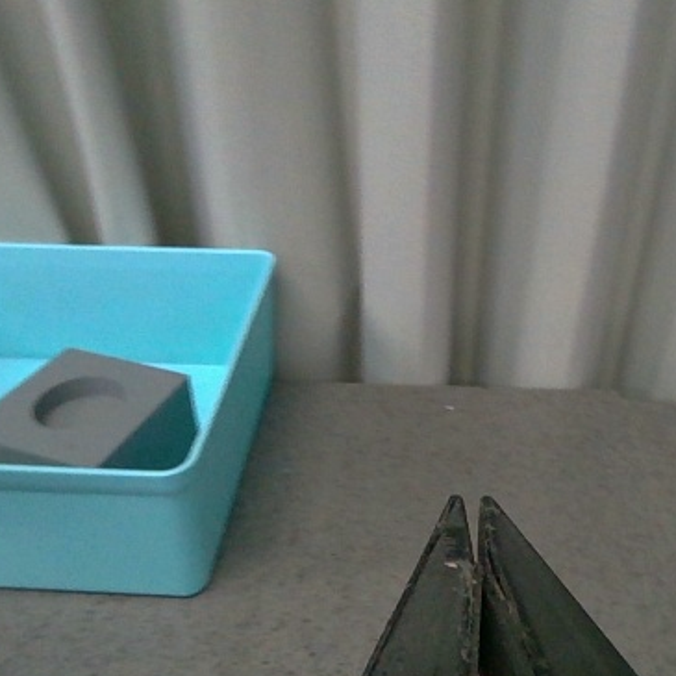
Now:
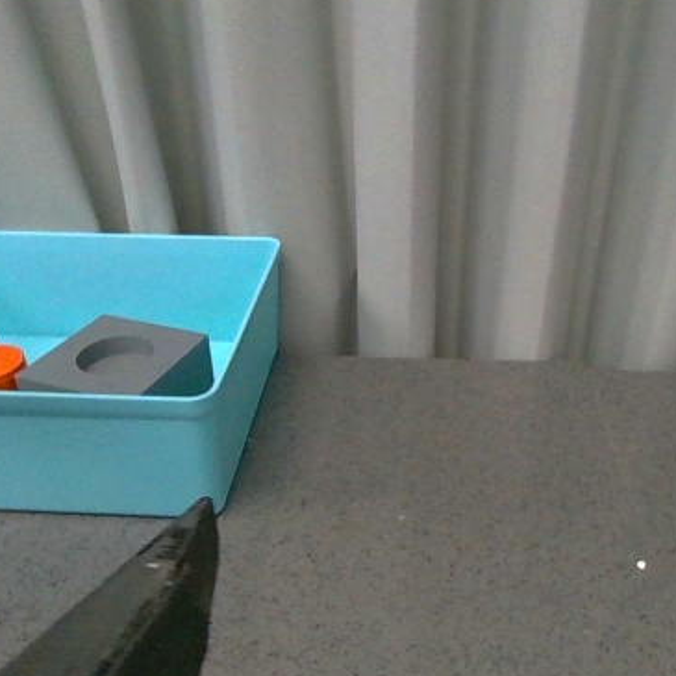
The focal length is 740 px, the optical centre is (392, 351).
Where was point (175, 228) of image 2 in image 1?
[153, 235]
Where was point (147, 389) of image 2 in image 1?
[114, 452]
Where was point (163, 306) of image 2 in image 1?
[143, 326]
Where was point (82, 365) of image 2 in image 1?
[40, 415]
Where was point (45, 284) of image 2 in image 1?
[8, 300]
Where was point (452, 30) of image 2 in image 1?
[476, 11]
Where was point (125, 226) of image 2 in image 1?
[96, 232]
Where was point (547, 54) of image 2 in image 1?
[589, 42]
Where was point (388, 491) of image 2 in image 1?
[399, 560]
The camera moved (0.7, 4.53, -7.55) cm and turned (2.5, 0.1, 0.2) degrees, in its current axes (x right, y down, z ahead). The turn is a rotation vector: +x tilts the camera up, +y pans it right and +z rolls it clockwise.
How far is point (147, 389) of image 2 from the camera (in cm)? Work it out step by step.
In image 1: (114, 452)
Lens distortion: small
With the camera's turn undone = (114, 452) rotated by (-2.5, -0.1, -0.2) degrees = (111, 486)
Parallax in y = 486 - 389 = 97 px
Pixels from centre = 486 - 351 = 135 px
Depth = (focal length · move down - pixels from centre · move ahead) / parallax = (740 · 4.53 - 135 · (-7.55)) / 97 = (3352.2 - (-1019.25)) / 97 = 4371.45 / 97 = 45.1 cm
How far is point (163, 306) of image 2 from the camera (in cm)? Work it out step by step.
In image 1: (143, 326)
Lens distortion: small
With the camera's turn undone = (143, 326) rotated by (-2.5, -0.1, -0.2) degrees = (142, 359)
Parallax in y = 359 - 306 = 53 px
Pixels from centre = 359 - 351 = 8 px
Depth = (focal length · move down - pixels from centre · move ahead) / parallax = (740 · 4.53 - 8 · (-7.55)) / 53 = (3352.2 - (-60.4)) / 53 = 3412.6 / 53 = 64.4 cm
